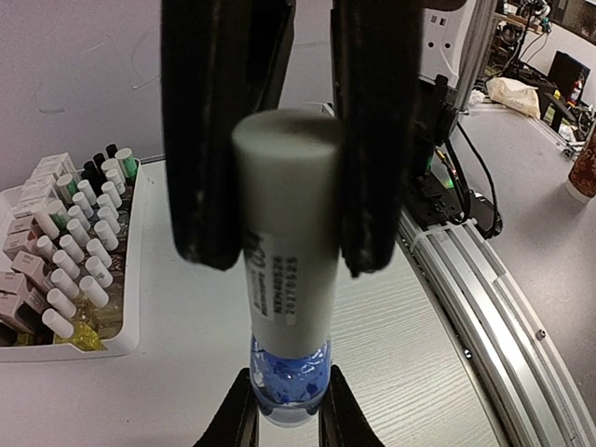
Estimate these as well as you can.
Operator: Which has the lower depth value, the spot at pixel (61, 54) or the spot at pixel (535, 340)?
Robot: the spot at pixel (535, 340)
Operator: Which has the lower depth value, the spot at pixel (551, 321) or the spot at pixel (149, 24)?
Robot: the spot at pixel (551, 321)
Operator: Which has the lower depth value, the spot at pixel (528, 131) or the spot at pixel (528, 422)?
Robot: the spot at pixel (528, 422)
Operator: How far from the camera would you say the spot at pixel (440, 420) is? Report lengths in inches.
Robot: 8.6 in
